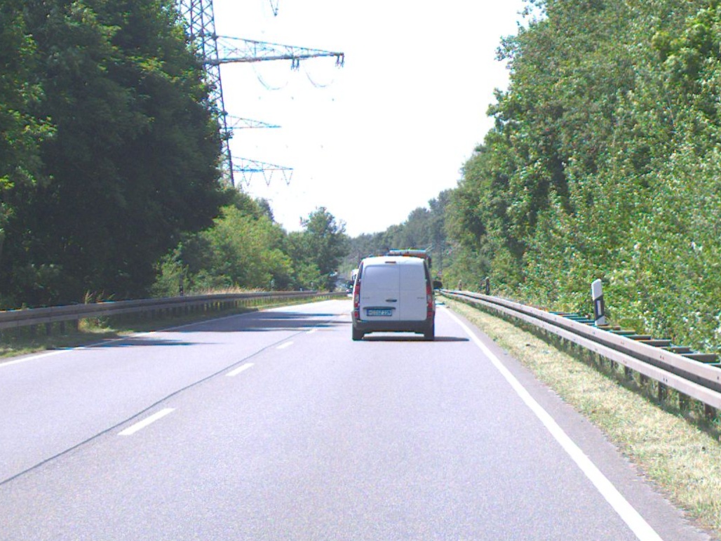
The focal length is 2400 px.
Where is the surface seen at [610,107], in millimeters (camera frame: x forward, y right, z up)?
(64460, 6721, 4351)

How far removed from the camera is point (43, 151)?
5566 centimetres

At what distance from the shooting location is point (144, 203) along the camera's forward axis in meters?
77.9

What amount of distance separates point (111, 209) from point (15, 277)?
871cm

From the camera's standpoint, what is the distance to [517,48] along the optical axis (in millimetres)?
74658

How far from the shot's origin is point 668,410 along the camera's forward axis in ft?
75.7

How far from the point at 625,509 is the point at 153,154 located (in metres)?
59.2

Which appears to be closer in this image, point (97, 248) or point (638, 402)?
point (638, 402)

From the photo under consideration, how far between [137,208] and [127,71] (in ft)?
40.4

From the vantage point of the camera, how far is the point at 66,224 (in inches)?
2665

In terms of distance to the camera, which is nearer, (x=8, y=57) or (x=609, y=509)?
(x=609, y=509)

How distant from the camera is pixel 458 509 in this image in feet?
48.9

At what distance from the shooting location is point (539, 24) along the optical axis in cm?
7661

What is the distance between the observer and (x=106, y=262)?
70857mm

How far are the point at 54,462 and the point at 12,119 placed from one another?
3317 cm

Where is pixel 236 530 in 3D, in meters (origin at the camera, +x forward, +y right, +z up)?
(13.77, -0.71, -1.48)

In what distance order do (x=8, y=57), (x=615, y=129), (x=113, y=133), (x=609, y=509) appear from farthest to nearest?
(x=113, y=133), (x=615, y=129), (x=8, y=57), (x=609, y=509)

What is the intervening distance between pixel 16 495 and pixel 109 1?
1853 inches

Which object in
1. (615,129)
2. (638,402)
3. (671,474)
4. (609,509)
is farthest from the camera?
(615,129)

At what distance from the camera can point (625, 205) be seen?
56.7 meters

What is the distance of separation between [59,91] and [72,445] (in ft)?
136

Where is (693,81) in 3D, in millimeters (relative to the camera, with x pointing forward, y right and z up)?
(48148, 6683, 3785)

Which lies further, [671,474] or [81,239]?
[81,239]
